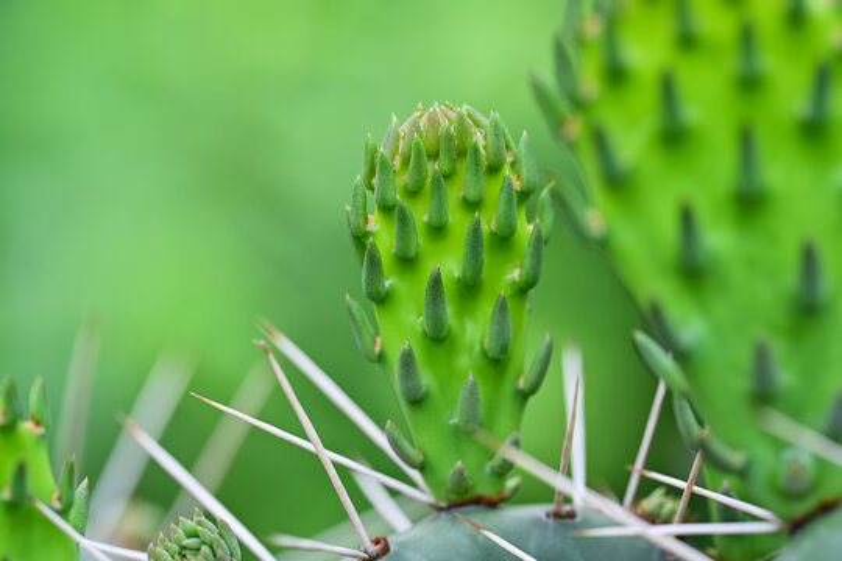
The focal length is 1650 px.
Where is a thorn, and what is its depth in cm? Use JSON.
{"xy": [334, 455], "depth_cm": 20.3}
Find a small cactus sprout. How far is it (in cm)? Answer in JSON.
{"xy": [451, 290], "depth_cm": 20.1}
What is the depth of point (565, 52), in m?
0.16
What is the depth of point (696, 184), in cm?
16.1
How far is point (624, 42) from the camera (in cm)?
16.0
